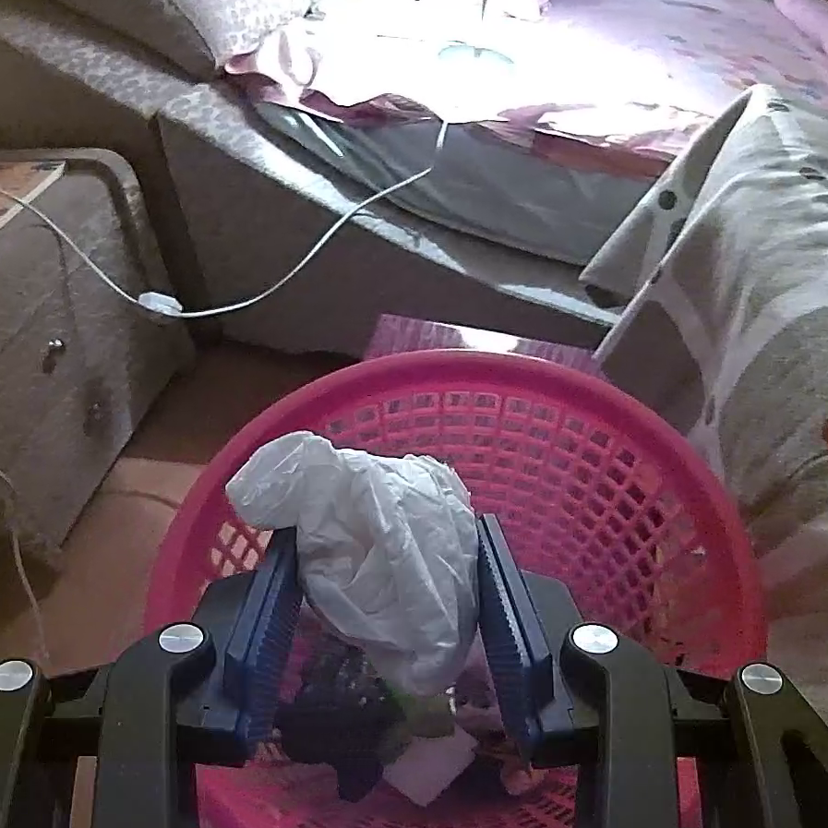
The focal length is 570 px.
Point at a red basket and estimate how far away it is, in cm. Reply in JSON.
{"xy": [605, 503], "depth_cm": 23.1}
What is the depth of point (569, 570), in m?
0.256
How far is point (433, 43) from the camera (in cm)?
73.3
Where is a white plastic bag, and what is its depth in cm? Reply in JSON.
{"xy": [384, 532], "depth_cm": 10.3}
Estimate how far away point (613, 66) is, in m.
0.699
